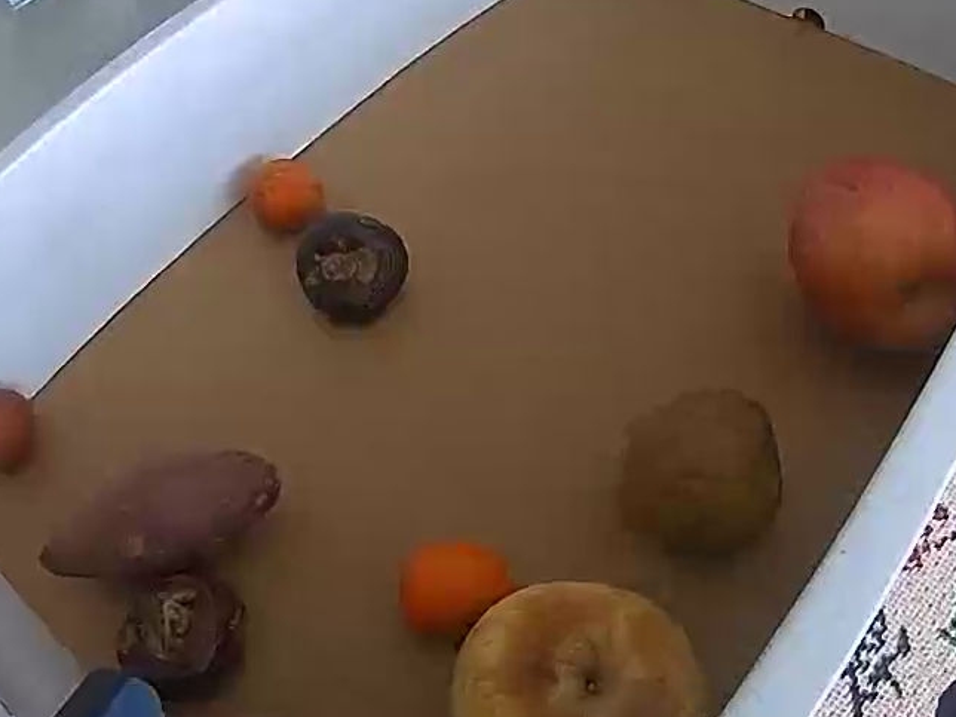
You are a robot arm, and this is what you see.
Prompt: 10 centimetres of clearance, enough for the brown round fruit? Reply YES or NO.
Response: YES

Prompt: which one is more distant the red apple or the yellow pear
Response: the red apple

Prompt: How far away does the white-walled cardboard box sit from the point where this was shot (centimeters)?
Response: around 32.3 centimetres

